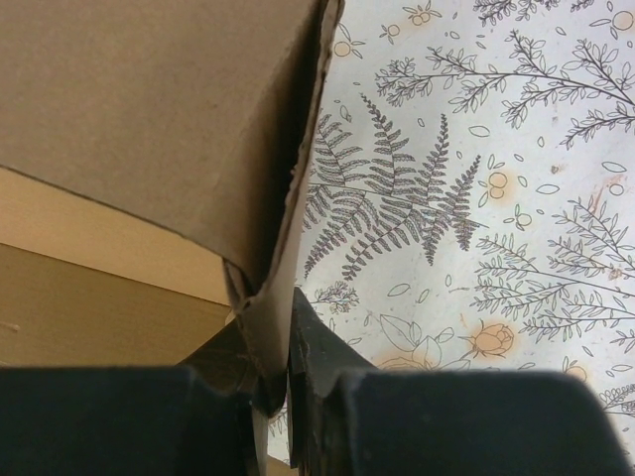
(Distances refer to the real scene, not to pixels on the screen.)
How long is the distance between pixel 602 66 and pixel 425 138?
0.090m

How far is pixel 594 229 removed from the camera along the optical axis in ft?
0.746

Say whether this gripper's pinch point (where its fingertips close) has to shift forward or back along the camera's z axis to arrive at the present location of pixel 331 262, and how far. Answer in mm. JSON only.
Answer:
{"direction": "forward", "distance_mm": 89}

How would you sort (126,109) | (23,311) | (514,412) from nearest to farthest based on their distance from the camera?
(514,412) → (126,109) → (23,311)

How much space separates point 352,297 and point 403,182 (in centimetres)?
6.7

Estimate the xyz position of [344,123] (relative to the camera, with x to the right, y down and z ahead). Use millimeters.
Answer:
(14, -61, 233)

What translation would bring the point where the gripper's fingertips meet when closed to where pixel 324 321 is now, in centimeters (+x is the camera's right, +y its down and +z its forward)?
(1.7, 2.7, 9.2)

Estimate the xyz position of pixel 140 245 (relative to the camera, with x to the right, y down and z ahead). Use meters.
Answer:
(-0.087, 0.004, 0.204)

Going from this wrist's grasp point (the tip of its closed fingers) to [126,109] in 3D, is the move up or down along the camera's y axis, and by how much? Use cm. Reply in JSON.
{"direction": "up", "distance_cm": 3.9}

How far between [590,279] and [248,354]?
20.9cm

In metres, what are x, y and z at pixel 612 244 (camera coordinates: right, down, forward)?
(0.148, 0.003, 0.227)

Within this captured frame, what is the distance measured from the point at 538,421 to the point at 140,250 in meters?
0.203

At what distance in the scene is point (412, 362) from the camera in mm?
238

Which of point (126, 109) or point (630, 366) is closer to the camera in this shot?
point (126, 109)

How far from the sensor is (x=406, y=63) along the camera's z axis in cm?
22.9

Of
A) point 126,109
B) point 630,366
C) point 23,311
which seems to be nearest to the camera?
point 126,109

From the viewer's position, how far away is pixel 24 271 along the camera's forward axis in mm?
215

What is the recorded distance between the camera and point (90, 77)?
6.1 cm

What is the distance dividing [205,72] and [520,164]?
7.97 inches

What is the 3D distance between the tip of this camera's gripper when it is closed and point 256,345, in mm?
65

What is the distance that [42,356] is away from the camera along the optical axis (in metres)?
0.202

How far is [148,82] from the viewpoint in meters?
0.063

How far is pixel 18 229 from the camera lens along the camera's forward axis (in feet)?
0.680

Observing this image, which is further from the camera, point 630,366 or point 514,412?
point 630,366

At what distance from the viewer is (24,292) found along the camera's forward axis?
0.693 ft

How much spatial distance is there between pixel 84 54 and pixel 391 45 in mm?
196
